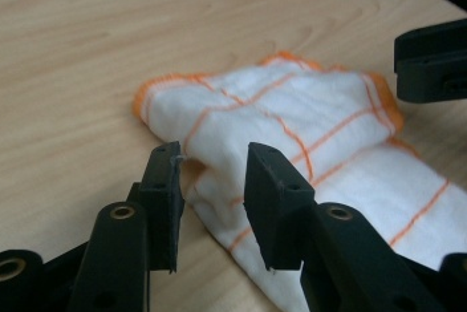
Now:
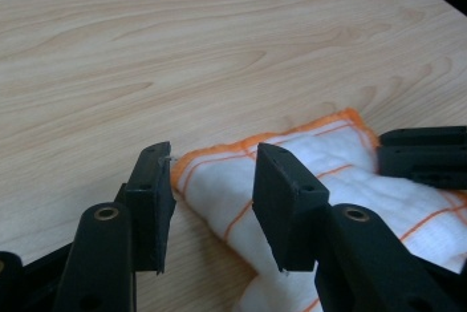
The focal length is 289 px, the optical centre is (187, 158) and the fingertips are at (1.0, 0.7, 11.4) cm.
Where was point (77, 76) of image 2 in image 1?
[39, 30]
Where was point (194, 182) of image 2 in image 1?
[153, 108]
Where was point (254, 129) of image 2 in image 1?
[202, 64]
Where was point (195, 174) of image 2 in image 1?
[153, 101]
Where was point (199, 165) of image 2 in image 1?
[156, 93]
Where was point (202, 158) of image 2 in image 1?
[158, 86]
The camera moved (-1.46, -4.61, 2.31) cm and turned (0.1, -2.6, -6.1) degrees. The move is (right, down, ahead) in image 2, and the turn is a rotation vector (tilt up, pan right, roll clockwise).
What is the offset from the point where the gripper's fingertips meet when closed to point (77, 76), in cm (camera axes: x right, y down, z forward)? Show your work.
In image 1: (39, 30)
Lens distortion: small
Corrected for the turn = (39, 30) rotated by (-0.1, 2.6, 6.1) degrees = (69, 19)
Parallax in y = 19 − 76 = -57 px
Pixels from centre = 19 − 158 = -139 px
Depth = (focal length × move down − pixels from centre × move ahead) / parallax = (289 × (-4.61) − (-139) × 2.31) / (-57) = (-1332.29 − (-321.09)) / (-57) = -1011.2 / (-57) = 17.7 cm
Right of the camera = (x − centre x) × depth / focal length = (77 − 187) × 17.7 / 289 = -6.7 cm
Down from the camera = (y − centre y) × depth / focal length = (76 − 158) × 17.7 / 289 = -5.0 cm
Offset = (right, down, depth) − fingertips = (-6.7, -5.0, 17.7) − (1.0, 0.7, 11.4) = (-7.7, -5.7, 6.3) cm
Would closing now pinch that exact spot? no
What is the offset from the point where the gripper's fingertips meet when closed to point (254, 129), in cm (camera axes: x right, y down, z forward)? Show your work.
In image 1: (202, 64)
Lens distortion: small
Corrected for the turn = (202, 64) rotated by (-0.1, 2.6, 6.1) degrees = (225, 67)
Parallax in y = 67 − 129 = -62 px
Pixels from centre = 67 − 158 = -91 px
Depth = (focal length × move down − pixels from centre × move ahead) / parallax = (289 × (-4.61) − (-91) × 2.31) / (-62) = (-1332.29 − (-210.21)) / (-62) = -1122.08 / (-62) = 18.1 cm
Right of the camera = (x − centre x) × depth / focal length = (254 − 187) × 18.1 / 289 = 4.2 cm
Down from the camera = (y − centre y) × depth / focal length = (129 − 158) × 18.1 / 289 = -1.8 cm
Offset = (right, down, depth) − fingertips = (4.2, -1.8, 18.1) − (1.0, 0.7, 11.4) = (3.2, -2.5, 6.7) cm
Would closing now pinch that exact spot? no
